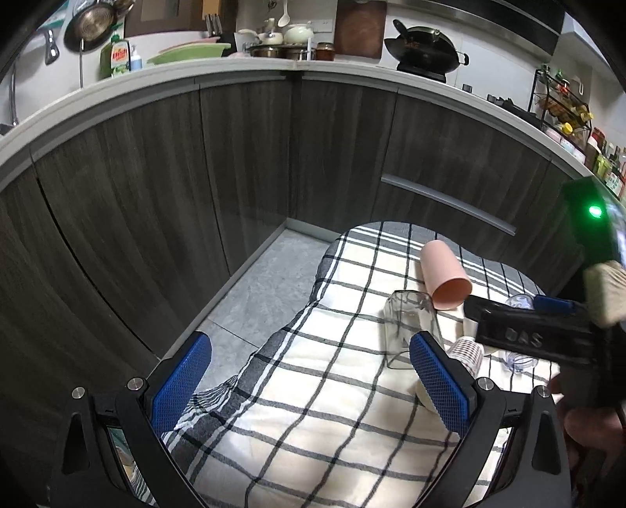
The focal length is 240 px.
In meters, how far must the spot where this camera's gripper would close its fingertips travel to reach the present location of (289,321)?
0.760

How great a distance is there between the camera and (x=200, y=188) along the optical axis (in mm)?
562

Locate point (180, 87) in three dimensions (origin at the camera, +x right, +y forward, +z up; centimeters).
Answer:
(-27.6, 34.8, 37.6)

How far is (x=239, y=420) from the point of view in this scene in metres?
0.216

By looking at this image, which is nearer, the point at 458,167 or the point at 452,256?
the point at 452,256

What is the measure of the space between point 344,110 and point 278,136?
0.259 meters

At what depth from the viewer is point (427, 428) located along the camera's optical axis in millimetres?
214

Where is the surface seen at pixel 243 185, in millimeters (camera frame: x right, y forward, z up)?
(-218, 734, 259)

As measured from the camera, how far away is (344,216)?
1.016 metres

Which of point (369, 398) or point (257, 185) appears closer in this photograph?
point (369, 398)

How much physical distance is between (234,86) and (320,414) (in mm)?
725

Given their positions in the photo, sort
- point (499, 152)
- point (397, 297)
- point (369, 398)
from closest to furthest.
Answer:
point (369, 398), point (397, 297), point (499, 152)

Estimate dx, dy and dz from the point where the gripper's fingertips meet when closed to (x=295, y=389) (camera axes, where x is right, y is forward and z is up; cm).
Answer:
(-1.6, 11.9, -10.8)

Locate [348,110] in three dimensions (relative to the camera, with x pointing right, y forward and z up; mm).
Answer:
(130, 704, 536)

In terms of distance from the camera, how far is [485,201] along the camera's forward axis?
0.678 meters

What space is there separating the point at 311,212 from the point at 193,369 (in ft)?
3.400

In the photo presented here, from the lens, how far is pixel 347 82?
630 mm

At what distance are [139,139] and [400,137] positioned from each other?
758mm

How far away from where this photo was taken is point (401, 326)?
0.287 meters

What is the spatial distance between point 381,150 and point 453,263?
1.947ft

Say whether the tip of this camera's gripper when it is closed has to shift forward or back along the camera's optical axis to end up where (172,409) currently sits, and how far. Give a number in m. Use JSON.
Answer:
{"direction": "back", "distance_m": 0.067}

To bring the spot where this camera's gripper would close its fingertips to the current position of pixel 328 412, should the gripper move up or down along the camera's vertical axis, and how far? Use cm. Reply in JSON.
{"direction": "down", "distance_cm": 13.0}

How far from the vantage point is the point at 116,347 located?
1.375ft

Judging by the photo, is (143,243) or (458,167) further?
(458,167)

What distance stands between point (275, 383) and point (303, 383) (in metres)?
0.033

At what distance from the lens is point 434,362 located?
8.2 cm

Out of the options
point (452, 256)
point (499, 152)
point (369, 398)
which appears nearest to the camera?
point (369, 398)
